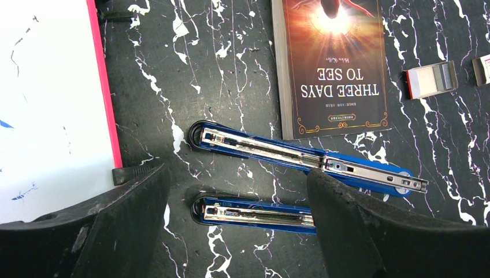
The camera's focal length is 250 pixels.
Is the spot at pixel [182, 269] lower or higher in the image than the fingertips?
lower
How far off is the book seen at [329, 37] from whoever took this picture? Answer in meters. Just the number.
0.280
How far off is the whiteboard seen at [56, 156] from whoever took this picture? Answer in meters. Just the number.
0.164
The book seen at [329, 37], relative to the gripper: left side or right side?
right
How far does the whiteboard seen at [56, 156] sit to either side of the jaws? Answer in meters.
left by 0.120
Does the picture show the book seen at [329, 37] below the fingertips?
no
